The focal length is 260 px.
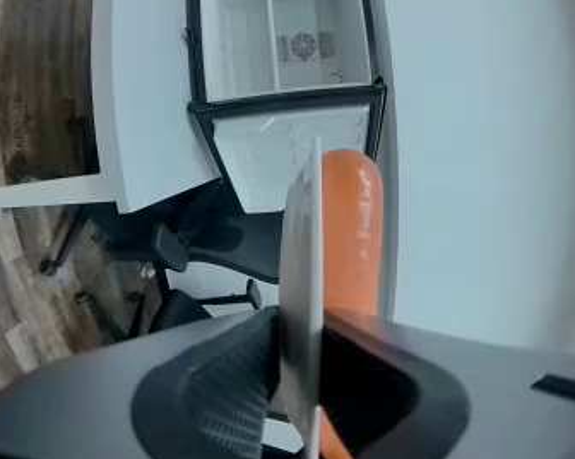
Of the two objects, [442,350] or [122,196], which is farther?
[122,196]

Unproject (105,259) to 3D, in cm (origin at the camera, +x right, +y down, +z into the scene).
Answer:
(-92.4, 18.4, 118.3)

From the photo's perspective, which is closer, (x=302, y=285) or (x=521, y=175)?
(x=302, y=285)

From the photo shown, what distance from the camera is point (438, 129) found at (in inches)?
42.44

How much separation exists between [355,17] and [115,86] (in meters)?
0.583

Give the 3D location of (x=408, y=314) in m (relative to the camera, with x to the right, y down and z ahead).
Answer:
(0.722, 0.532, 1.495)

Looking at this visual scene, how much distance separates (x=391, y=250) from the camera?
4.396 ft

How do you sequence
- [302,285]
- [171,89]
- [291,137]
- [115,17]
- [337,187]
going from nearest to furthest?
[302,285], [337,187], [115,17], [171,89], [291,137]

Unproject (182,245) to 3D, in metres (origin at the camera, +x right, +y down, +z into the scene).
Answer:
(-0.321, 0.056, 0.769)

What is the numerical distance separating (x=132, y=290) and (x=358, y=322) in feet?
5.308

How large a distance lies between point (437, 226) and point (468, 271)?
0.399 m

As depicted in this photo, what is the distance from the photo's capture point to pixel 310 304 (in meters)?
0.098

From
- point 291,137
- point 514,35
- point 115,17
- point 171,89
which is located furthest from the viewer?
point 514,35

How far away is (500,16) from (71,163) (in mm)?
2260

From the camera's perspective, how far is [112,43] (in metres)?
0.300

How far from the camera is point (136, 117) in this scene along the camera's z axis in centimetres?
39.0

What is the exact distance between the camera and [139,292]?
1.448 metres

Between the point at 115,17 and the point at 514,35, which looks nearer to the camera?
the point at 115,17

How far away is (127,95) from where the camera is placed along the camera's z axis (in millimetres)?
361

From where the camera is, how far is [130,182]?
1.289 feet

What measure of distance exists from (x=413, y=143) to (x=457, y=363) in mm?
1266

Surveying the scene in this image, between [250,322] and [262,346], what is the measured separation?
1.2cm

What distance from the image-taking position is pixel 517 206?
121.5 centimetres
